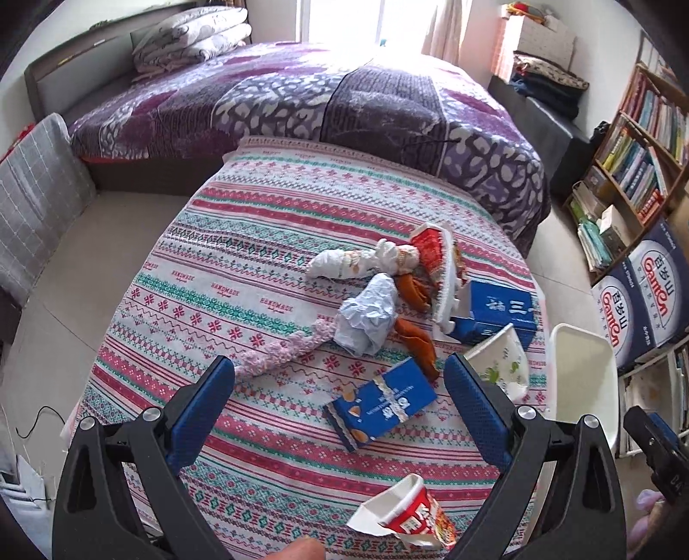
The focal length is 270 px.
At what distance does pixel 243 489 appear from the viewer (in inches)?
7.52

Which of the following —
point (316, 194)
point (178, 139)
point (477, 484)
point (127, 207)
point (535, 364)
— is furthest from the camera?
point (127, 207)

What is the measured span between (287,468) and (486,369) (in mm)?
224

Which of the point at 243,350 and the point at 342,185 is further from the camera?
the point at 342,185

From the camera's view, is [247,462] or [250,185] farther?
[250,185]

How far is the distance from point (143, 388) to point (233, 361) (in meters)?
0.125

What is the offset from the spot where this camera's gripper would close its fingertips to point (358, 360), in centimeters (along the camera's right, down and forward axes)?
(2.0, 4.5, 14.5)

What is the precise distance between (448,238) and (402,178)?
0.183 m

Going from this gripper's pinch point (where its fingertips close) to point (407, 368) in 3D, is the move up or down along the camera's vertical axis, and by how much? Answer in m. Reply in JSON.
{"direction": "down", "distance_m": 0.050}

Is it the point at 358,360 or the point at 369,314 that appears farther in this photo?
the point at 358,360

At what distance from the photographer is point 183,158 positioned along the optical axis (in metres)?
0.585

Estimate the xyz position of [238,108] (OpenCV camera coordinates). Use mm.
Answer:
(-233, -408, 482)

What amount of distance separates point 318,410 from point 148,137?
2.733ft

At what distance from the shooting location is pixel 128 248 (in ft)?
2.113

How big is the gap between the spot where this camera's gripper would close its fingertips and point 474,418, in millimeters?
73

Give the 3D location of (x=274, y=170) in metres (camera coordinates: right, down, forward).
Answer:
(-0.115, -0.202, 0.428)

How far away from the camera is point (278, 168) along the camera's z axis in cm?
43.2

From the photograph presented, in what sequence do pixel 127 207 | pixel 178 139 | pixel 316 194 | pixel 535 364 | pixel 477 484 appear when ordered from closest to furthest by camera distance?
pixel 477 484, pixel 535 364, pixel 316 194, pixel 178 139, pixel 127 207

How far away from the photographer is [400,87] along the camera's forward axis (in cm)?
53.5

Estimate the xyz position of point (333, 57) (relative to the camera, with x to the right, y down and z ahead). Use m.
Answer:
(-0.027, -0.935, 0.791)

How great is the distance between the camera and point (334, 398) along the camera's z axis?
0.254 metres

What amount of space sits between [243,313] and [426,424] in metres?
0.238

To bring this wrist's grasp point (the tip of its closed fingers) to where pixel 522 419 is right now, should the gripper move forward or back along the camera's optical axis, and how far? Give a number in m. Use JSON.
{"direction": "back", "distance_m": 0.069}

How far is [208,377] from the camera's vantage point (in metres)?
0.090

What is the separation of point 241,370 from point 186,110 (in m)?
0.659

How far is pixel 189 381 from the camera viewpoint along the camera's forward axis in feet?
0.797

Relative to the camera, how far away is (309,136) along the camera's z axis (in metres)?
0.502
